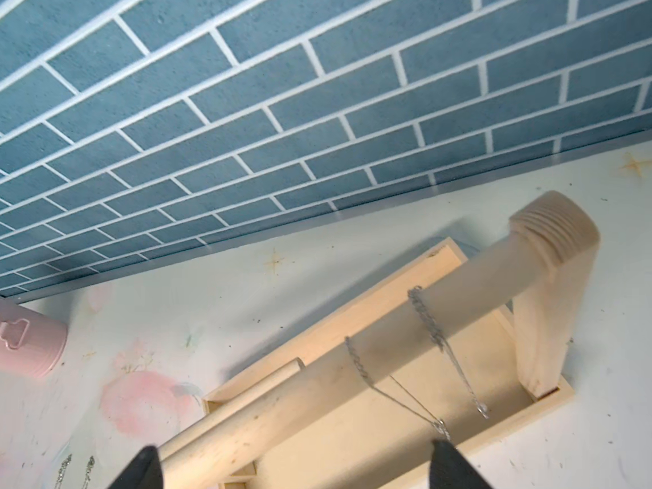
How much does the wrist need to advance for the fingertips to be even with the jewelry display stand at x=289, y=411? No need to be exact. 2 inches
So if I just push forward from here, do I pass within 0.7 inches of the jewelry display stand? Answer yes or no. no
